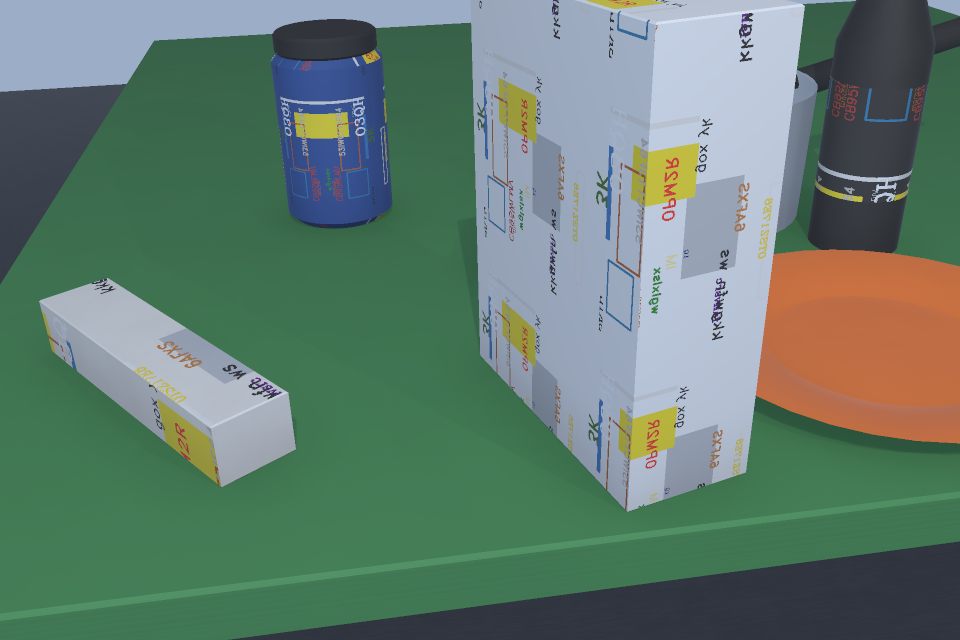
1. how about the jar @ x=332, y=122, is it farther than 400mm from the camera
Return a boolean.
true
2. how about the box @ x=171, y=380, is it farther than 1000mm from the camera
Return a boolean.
false
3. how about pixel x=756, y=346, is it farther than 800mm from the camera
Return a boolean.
false
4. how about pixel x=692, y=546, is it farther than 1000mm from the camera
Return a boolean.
false
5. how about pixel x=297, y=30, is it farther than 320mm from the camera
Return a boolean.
true
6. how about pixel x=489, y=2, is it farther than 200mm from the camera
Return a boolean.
true
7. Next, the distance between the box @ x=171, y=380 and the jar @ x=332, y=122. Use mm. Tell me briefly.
It's about 276mm.
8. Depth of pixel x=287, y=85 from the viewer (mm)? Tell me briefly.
Close to 687mm.
